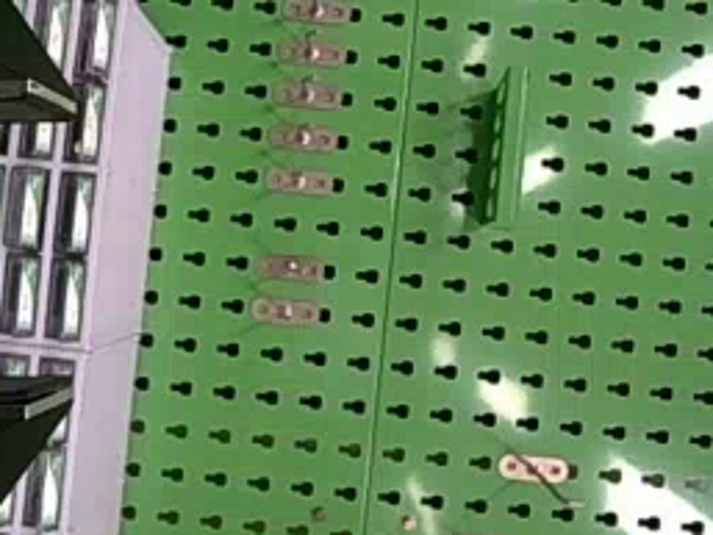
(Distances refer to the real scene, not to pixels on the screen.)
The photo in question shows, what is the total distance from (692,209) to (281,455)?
24.12 inches

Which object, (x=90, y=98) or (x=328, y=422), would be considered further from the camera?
(x=328, y=422)

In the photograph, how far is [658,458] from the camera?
2.591 ft

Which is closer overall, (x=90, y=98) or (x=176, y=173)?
(x=90, y=98)

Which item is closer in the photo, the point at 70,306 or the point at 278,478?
the point at 70,306

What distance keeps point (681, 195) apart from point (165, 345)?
68.3 centimetres

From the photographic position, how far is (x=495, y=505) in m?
0.783

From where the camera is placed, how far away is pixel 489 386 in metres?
0.776

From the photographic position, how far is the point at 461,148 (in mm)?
768

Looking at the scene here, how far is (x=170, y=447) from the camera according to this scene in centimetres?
75.0

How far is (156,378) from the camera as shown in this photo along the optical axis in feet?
2.460

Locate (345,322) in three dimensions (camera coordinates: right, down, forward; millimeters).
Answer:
(-15, 70, 767)

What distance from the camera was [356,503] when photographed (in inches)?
30.56

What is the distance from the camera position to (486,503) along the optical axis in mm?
784

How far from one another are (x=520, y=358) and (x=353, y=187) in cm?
30.6

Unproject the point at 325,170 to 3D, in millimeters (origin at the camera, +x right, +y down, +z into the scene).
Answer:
(-40, -125, 766)

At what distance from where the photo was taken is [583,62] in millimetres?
770

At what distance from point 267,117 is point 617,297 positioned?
504mm

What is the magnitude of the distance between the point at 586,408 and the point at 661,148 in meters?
0.346

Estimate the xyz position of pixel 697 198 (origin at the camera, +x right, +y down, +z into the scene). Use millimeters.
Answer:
(434, -89, 776)

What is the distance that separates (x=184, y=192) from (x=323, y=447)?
1.218 feet
